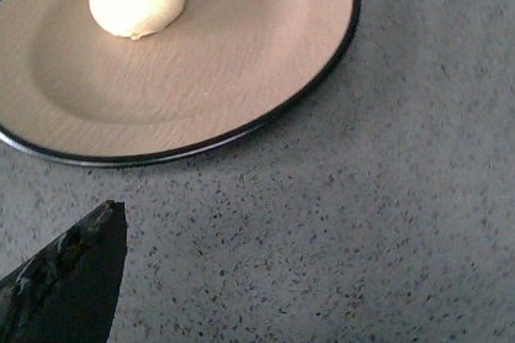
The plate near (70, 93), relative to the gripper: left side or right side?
left

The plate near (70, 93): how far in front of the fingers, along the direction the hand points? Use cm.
16.4 centimetres

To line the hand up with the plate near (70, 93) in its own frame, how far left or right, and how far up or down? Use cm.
12.1 centimetres left, then 6.1 centimetres down

